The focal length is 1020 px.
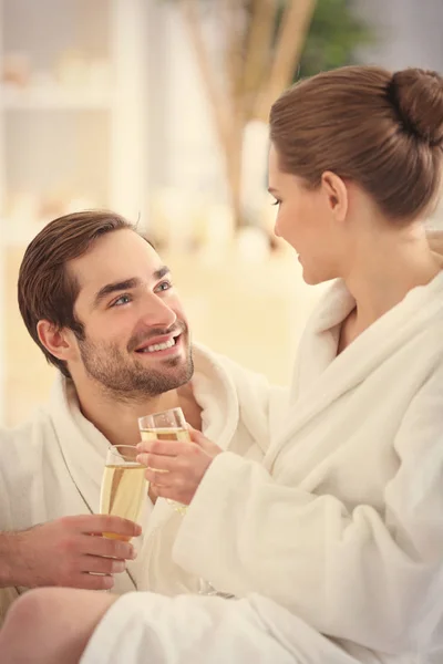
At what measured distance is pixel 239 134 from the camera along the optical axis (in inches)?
207

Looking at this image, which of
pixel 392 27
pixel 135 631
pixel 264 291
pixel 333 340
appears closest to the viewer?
pixel 135 631

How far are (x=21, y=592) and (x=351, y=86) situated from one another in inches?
46.4

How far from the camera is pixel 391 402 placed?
160 centimetres

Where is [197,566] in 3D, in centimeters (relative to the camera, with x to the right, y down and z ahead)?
(-4, 38, 166)

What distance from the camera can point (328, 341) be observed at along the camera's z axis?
1.92m

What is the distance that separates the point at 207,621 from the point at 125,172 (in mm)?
4123

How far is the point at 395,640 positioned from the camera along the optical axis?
1.56 m

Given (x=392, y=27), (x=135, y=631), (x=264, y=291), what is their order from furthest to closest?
(x=392, y=27) > (x=264, y=291) > (x=135, y=631)

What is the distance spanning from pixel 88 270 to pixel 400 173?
30.6 inches

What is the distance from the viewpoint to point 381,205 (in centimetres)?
166

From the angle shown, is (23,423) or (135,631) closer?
(135,631)

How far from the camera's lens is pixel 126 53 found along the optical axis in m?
5.34

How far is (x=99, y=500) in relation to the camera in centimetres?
208

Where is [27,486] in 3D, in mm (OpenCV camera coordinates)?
(-403, 320, 2121)

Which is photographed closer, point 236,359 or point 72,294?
point 72,294

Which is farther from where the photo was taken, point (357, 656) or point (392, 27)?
point (392, 27)

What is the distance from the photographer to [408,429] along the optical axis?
154 cm

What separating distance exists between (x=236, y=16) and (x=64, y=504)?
13.0 ft

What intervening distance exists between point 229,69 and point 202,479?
413 centimetres

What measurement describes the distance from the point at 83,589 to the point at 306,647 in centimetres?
39

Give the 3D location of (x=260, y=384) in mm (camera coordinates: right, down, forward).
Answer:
(89, 120, 2326)

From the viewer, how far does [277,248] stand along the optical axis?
4719 millimetres
